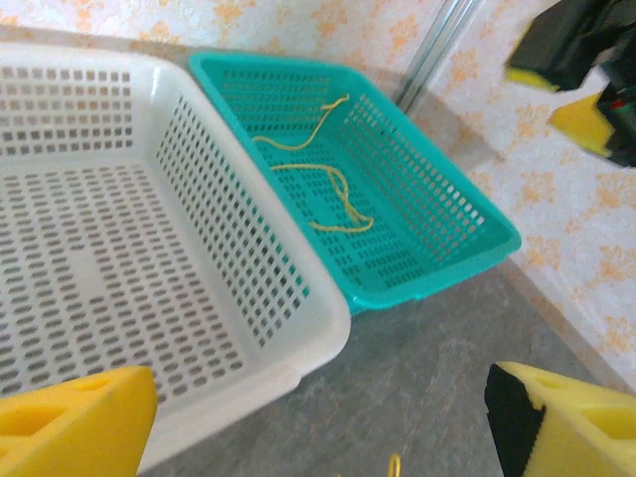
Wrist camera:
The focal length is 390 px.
### are your jaws right of the teal basket at (438, 233)?
no

### To withdraw sideways from the white basket at (153, 252), should the gripper move to the left or to the right?
right

### Is the gripper's fingertip position past the teal basket at (438, 233) after moving 18cm forward?
no

### Does a forward move of 10cm leave the gripper's fingertips short of the white basket at (153, 252)?
yes

